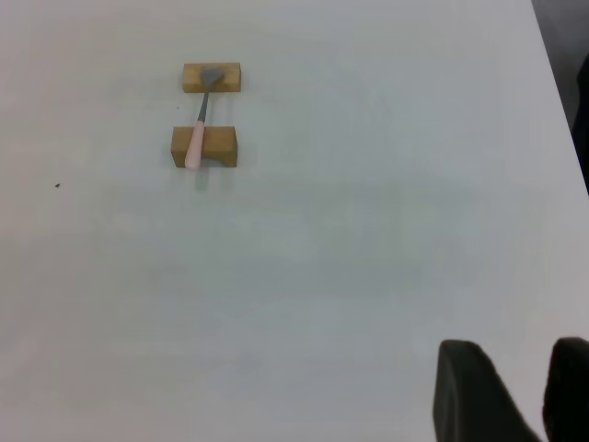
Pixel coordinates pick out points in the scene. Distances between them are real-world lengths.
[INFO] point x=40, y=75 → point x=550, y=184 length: 553 mm.
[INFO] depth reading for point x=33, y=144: 583 mm.
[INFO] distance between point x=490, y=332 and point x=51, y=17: 598 mm.
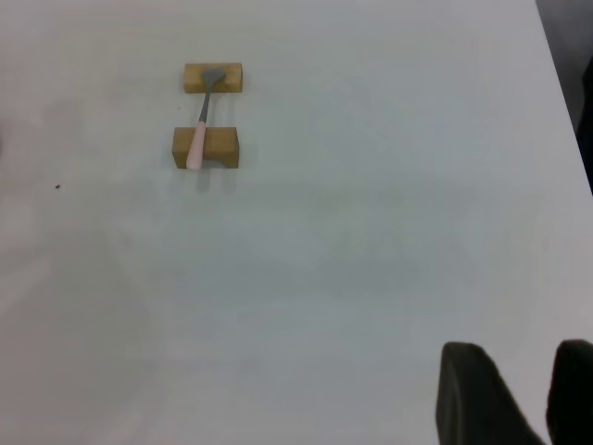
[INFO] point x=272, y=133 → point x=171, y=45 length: 171 mm.
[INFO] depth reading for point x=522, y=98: 603 mm.
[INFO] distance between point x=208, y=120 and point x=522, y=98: 333 mm.
